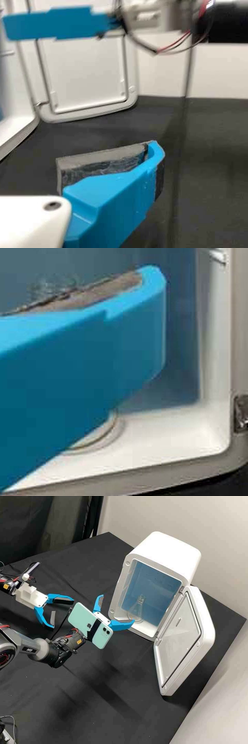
camera-to-surface at (239, 296) distance:
0.374 meters.
line length the surface at (239, 296) to the surface at (143, 432):
0.160 meters.
spatial distance the surface at (115, 252) to the surface at (177, 293):
0.095 meters.
distance from the surface at (105, 463) to the surface at (187, 329):
0.147 meters.
the surface at (115, 252) z distance from camera:
0.555 meters.
the surface at (143, 432) distance from viewpoint:
0.471 meters.
the surface at (105, 463) camera range:
0.436 meters.
camera range to the surface at (177, 270):
0.501 meters.
